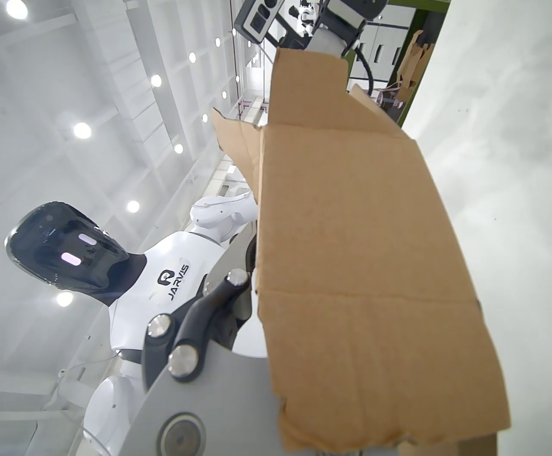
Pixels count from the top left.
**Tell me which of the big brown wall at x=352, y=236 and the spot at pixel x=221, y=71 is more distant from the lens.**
spot at pixel x=221, y=71

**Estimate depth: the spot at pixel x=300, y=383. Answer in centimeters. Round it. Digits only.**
5

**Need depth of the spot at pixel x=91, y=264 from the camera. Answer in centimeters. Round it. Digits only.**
43

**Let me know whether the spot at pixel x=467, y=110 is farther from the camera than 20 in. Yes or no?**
no

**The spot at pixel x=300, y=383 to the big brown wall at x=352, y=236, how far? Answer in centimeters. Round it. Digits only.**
4

